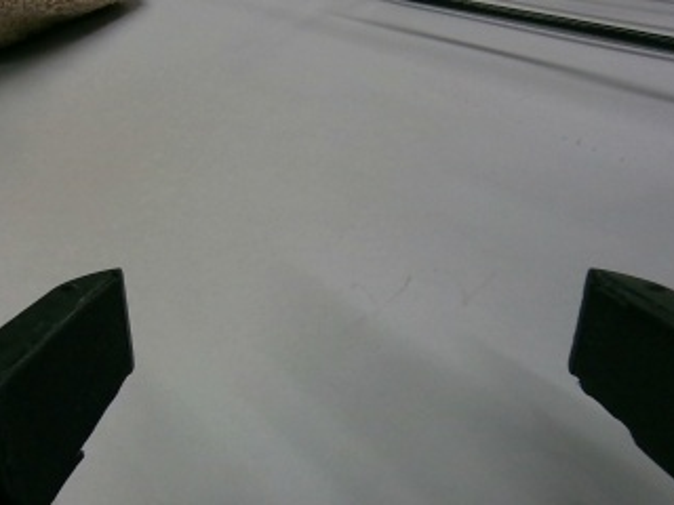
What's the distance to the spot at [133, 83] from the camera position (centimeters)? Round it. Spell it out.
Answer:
Twenty-six centimetres
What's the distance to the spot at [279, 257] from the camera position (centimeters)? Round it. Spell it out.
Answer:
Sixteen centimetres
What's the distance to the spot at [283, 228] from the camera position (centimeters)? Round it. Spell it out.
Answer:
Seventeen centimetres
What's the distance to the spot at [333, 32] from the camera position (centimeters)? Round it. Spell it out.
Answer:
Twenty-four centimetres
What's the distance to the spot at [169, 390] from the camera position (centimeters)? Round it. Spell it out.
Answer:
Fourteen centimetres
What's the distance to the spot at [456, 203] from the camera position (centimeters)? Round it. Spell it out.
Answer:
Sixteen centimetres
